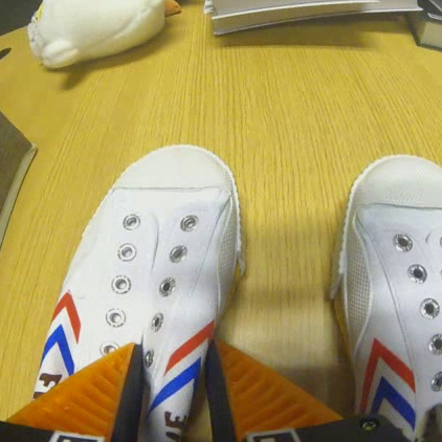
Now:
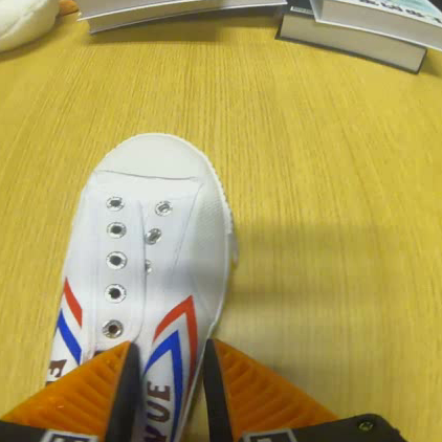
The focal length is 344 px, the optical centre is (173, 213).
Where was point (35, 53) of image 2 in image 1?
[152, 58]
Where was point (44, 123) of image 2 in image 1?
[213, 135]
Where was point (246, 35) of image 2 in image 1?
[389, 41]
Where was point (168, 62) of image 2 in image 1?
[332, 67]
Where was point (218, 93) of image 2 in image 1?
[402, 104]
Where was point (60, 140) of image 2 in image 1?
[244, 156]
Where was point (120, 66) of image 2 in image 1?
[280, 70]
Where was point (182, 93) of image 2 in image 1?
[367, 103]
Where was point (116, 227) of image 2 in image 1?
[414, 267]
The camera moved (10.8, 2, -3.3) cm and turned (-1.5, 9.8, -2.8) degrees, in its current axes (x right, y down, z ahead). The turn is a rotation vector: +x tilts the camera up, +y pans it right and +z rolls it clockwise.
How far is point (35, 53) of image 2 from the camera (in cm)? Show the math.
In image 1: (152, 58)
Lens distortion: too large to triangulate
Depth ≈ 36.4 cm
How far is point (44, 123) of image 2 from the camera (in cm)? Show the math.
In image 1: (213, 135)
Lens distortion: too large to triangulate
Depth ≈ 29.0 cm
